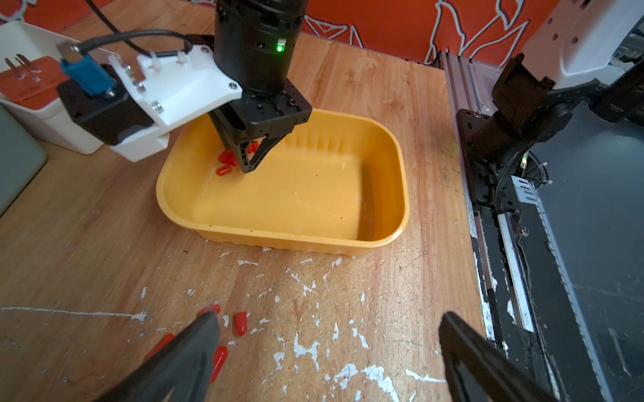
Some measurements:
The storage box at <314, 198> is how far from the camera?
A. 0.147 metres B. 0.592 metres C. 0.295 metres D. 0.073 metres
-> C. 0.295 metres
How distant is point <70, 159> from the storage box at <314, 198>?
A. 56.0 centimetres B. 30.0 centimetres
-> B. 30.0 centimetres
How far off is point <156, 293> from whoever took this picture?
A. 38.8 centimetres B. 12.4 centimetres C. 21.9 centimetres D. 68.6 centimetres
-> C. 21.9 centimetres
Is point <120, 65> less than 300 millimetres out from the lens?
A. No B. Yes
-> B. Yes
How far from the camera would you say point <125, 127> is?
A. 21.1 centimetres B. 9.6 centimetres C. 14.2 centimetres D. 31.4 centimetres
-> C. 14.2 centimetres
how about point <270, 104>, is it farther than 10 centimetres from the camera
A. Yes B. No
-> A. Yes
